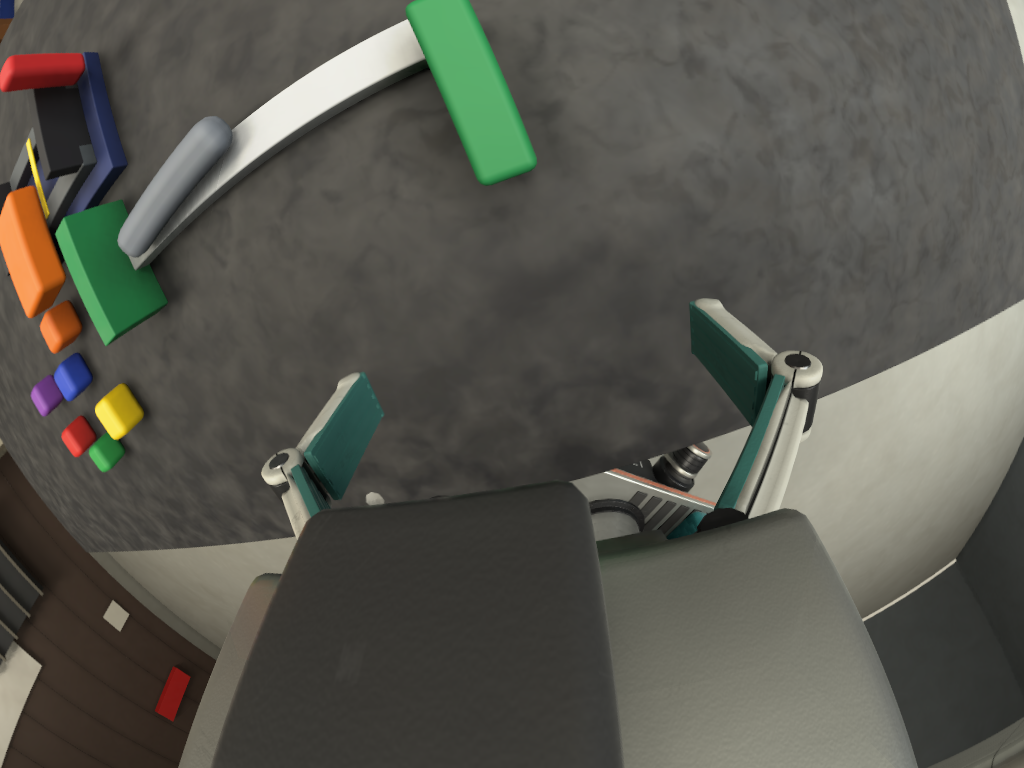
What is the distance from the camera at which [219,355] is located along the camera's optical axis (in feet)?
1.062

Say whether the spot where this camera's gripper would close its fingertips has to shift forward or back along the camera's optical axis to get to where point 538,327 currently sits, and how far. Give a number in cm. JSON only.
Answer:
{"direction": "forward", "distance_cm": 13.4}

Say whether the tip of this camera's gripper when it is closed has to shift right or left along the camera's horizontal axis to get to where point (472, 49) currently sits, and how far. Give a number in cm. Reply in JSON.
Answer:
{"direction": "left", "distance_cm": 2.6}

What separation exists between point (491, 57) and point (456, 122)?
0.134 feet

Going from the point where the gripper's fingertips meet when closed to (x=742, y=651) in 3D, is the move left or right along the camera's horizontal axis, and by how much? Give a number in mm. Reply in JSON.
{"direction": "right", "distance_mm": 19}

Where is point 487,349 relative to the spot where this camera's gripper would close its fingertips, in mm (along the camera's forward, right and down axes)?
(144, -25, -17)

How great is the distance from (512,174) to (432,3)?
4.31 inches

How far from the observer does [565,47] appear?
0.200 meters

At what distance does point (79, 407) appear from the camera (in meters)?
0.373

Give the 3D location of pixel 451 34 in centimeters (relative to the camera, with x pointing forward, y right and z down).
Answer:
(15.1, -3.1, -17.9)

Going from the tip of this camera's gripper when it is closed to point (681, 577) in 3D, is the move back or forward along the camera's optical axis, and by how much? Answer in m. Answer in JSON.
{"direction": "back", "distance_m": 0.128}

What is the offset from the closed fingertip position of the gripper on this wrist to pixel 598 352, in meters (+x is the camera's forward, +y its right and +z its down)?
(0.143, 0.062, -0.015)

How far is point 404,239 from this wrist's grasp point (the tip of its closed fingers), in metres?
0.161

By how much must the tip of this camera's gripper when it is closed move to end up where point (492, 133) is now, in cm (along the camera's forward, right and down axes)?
(0.8, -1.6, -11.8)

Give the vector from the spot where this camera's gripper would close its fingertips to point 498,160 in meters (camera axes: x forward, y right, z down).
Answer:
(0.015, -0.013, -0.105)

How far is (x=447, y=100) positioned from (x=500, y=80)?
2.9 centimetres

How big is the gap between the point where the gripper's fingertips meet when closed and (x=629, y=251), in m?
0.154

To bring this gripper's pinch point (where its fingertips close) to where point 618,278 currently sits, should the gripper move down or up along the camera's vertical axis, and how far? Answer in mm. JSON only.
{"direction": "up", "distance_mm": 67}

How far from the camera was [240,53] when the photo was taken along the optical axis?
0.614ft

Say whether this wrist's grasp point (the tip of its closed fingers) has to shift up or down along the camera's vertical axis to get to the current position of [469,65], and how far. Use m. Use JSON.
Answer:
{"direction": "up", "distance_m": 0.151}
